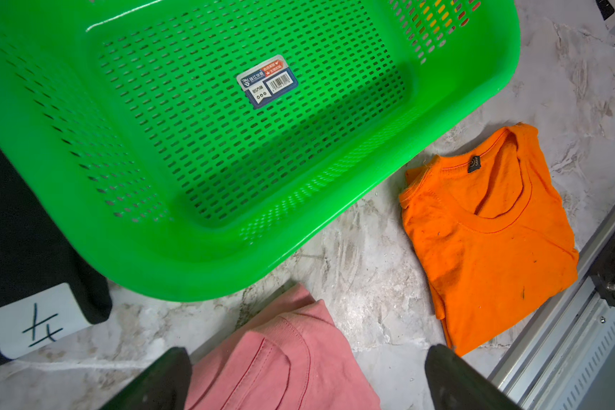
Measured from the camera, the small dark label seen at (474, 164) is 30 centimeters away.
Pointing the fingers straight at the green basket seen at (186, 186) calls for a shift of 11 centimeters left and 2 centimeters up.
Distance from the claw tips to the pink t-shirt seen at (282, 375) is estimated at 13 centimeters.
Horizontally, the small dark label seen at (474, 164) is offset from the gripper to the right.
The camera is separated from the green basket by 21 centimeters.
